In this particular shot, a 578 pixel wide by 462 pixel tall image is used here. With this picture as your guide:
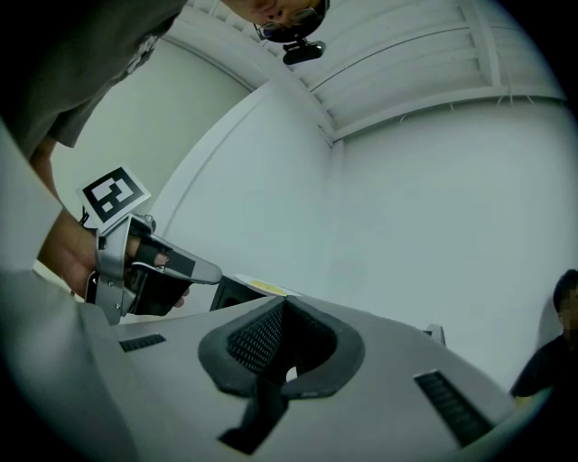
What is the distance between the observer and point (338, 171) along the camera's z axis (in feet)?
4.241

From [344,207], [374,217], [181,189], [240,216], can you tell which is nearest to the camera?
[181,189]

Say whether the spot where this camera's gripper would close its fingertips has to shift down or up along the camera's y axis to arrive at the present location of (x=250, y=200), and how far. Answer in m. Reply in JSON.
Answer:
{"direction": "up", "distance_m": 0.218}

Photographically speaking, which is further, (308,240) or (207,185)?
(308,240)

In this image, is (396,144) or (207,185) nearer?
(207,185)

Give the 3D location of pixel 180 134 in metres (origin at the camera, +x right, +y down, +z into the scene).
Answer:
(-0.691, -0.603, 0.632)

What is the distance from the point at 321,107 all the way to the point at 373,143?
30.10 inches

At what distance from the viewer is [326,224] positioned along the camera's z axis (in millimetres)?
1129

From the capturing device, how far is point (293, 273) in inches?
36.59

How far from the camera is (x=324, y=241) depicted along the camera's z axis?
107.0 cm

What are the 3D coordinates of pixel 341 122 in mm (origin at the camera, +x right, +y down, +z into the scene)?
(680, -1366, 1418)

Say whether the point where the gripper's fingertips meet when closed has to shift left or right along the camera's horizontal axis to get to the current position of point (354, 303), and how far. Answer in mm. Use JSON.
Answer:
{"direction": "right", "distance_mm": 418}

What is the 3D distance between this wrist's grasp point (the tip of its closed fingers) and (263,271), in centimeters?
71.8

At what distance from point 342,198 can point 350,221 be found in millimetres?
259

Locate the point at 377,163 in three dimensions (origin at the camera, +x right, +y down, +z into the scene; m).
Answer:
(0.794, -0.587, 1.033)

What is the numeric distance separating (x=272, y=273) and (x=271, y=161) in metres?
0.758

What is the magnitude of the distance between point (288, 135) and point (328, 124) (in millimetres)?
753

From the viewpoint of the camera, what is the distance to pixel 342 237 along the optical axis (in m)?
1.007

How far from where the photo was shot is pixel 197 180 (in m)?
0.580

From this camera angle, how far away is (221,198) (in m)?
0.660

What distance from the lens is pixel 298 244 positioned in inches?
38.87

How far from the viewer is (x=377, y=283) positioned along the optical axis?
0.700 meters

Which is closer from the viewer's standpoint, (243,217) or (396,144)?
(243,217)

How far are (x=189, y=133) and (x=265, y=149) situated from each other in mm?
538

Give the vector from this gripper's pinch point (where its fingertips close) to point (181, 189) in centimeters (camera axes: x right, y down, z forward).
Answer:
(-48.8, -23.6, 42.3)

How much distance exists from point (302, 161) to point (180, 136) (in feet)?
3.077

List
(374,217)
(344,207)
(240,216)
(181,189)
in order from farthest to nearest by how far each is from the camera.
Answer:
(344,207), (374,217), (240,216), (181,189)
